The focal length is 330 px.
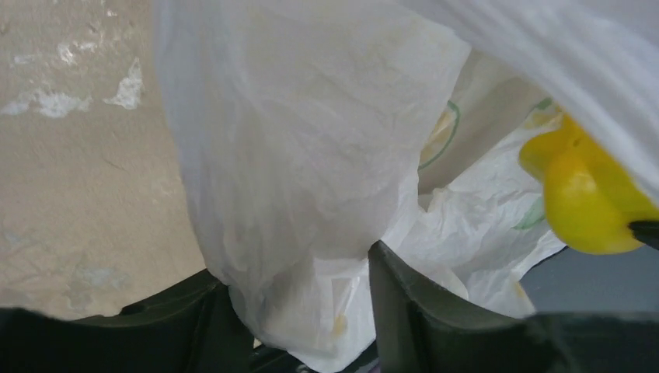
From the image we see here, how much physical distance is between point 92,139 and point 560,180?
9.28 inches

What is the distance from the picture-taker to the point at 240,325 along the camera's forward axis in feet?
0.37

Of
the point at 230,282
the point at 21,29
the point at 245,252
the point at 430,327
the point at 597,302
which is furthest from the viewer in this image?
the point at 597,302

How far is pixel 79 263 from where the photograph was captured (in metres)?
0.23

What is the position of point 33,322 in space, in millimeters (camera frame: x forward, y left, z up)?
(38, 35, -16)

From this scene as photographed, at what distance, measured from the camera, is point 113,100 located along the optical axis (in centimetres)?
18.7

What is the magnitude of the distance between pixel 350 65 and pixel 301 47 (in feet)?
0.10

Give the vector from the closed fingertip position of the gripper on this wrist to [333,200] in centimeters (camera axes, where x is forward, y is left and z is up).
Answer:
(1.9, -0.7, 1.9)

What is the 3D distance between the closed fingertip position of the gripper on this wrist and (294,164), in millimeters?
43

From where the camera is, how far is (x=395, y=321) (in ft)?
0.32

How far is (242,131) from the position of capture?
0.17 m

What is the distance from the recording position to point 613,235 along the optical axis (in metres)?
0.12

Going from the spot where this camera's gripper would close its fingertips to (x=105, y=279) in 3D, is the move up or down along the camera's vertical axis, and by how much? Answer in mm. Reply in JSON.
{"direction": "down", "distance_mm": 40}

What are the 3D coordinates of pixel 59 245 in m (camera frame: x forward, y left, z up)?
(0.214, 0.179, -0.036)

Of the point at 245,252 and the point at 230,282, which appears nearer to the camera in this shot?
the point at 230,282

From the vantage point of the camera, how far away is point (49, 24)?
16.3 centimetres

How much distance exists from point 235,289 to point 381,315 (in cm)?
5.2

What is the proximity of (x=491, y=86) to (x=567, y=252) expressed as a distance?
0.964 feet

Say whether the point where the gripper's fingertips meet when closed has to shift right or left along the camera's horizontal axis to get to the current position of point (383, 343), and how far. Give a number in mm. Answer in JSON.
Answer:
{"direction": "right", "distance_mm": 25}

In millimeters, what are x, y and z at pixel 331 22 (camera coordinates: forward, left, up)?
(199, 2, 100)

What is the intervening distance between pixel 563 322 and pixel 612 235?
11.1 cm

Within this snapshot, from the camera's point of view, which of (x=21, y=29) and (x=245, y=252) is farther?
(x=21, y=29)

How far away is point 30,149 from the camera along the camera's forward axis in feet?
0.61

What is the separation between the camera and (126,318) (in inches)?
2.43

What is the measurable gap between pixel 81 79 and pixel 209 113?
0.225ft

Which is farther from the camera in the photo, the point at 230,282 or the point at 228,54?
the point at 228,54

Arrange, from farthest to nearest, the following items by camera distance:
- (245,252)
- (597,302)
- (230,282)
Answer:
(597,302) > (245,252) > (230,282)
